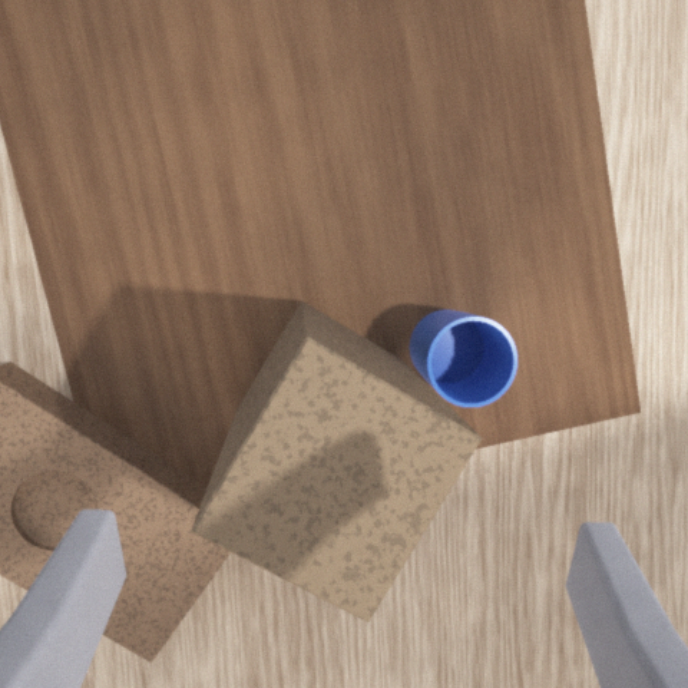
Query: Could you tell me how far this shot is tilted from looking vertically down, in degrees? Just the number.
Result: 8
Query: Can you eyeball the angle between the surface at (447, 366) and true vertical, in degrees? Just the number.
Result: 90
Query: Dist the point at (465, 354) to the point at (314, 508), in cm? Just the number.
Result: 16.4
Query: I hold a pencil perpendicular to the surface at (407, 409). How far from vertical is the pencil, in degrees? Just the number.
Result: 1
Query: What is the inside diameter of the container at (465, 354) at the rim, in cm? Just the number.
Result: 3.6
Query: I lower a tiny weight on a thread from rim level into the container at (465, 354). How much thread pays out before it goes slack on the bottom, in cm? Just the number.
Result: 4.4
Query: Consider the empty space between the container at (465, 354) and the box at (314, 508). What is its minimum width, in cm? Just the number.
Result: 0.4
